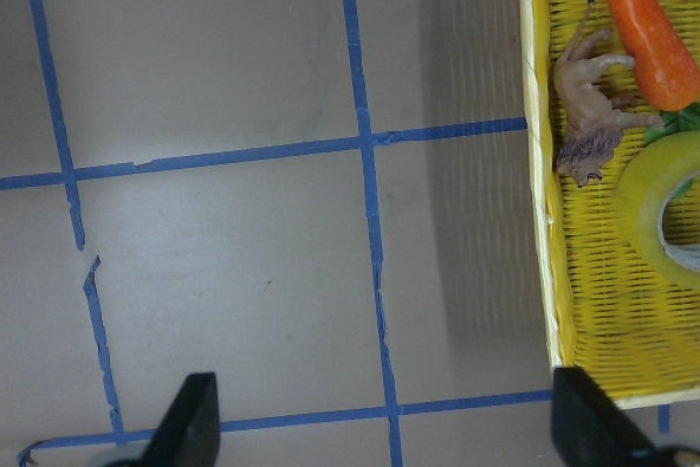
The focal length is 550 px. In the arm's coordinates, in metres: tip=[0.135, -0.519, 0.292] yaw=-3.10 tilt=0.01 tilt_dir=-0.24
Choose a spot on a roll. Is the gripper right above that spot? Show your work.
Roll: at (675, 159)
Where the gripper would land: (360, 214)
Error right in the image ≈ 0.220 m
Error up in the image ≈ 0.045 m
Image right, in the arm's axes = (cos(yaw), sin(yaw)) = (cos(-3.10), sin(-3.10)) = (-0.999, -0.042)
Image up, in the arm's axes = (-sin(yaw), cos(yaw)) = (0.042, -0.999)
Move = error right × image right + error up × image up = 0.220 × (-0.999, -0.042) + 0.045 × (0.042, -0.999) = (-0.218, -0.054) m
Goal = tip + move = (0.135, -0.519) + (-0.218, -0.054) = (-0.083, -0.573) m
Distance to move = √((-0.218)² + (-0.054)²) = 0.225 m
Lined up (within 0.02 m)? 0.225 ≥ 0.02, so no
